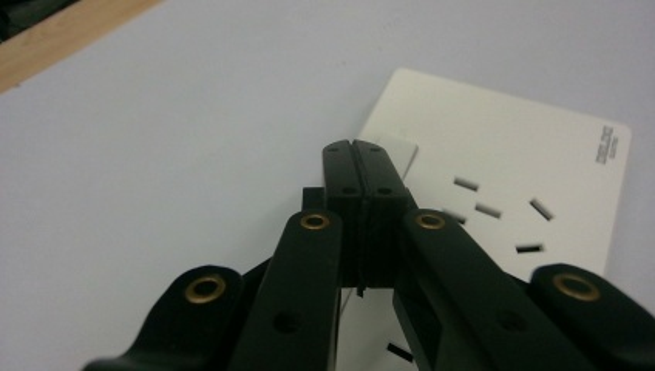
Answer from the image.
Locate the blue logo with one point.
The camera can't see the blue logo from here.
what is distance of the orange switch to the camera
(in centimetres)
I don't see any orange switch in this image.
For this image, is the spot at pixel <544, 133> less than 6 cm away from the camera?
nope
Say the depth of the small pale rocker switch. (in centimetres)
~12.5 cm
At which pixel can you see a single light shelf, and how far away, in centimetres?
I'd need a view that shows the single light shelf, and this one doesn't.
